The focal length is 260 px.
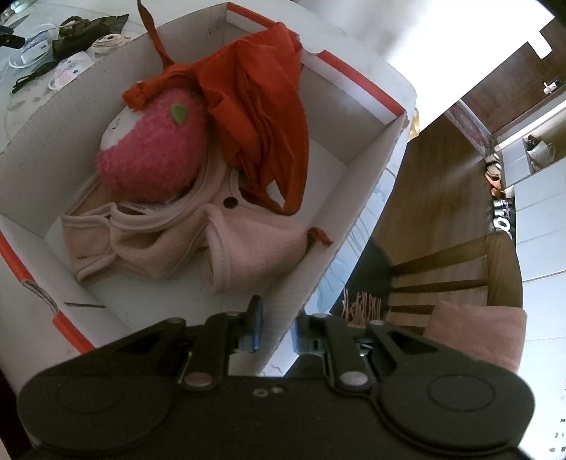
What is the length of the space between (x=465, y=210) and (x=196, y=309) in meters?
1.860

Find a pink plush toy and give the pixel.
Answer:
(152,159)

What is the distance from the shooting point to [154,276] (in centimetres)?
19.4

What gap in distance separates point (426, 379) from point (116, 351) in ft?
0.273

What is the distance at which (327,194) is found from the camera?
254 mm

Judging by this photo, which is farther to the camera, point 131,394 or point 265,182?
point 265,182

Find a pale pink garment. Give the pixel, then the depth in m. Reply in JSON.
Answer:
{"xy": [184, 241], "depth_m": 0.193}

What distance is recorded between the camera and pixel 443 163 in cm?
151.5

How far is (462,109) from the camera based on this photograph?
1.857 m

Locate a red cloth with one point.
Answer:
[261, 117]

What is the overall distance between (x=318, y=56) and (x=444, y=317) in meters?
0.429

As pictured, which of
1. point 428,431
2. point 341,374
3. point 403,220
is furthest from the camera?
point 403,220

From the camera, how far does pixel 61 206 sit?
181mm

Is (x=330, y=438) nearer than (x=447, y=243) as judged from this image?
Yes

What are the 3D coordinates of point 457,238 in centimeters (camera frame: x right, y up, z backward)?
(110.8, 3.5, -136.4)

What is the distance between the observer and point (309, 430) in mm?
42

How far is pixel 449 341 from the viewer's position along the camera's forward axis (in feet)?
1.104

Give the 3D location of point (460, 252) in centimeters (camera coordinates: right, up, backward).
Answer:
(38.6, -1.8, -46.8)

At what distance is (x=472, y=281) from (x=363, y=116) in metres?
0.400

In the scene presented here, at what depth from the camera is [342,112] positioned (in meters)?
0.223
